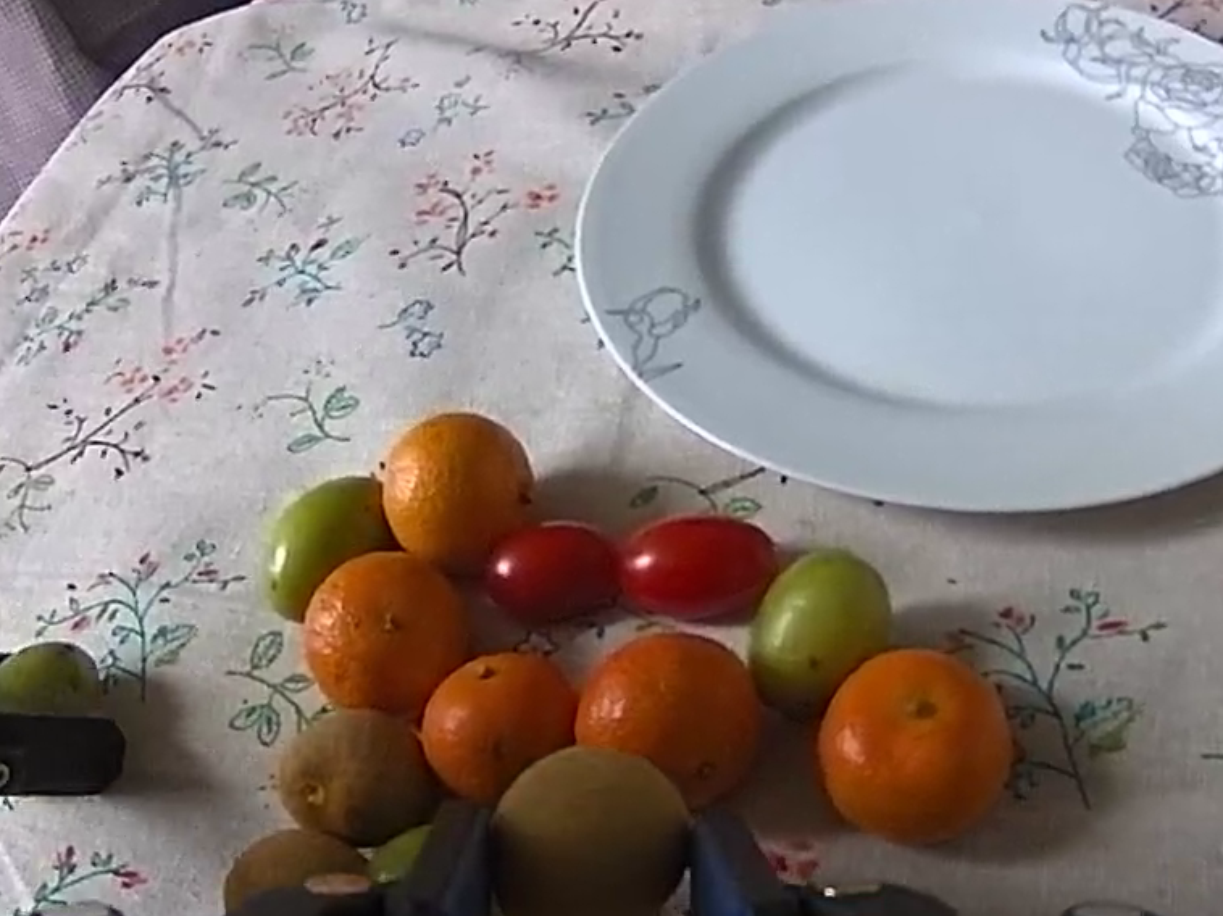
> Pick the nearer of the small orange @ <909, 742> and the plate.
The small orange.
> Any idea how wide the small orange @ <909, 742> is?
33mm.
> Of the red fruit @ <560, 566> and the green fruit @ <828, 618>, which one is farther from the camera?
The red fruit.
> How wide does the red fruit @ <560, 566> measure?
27mm.
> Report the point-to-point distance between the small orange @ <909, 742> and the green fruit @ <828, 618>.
29mm.
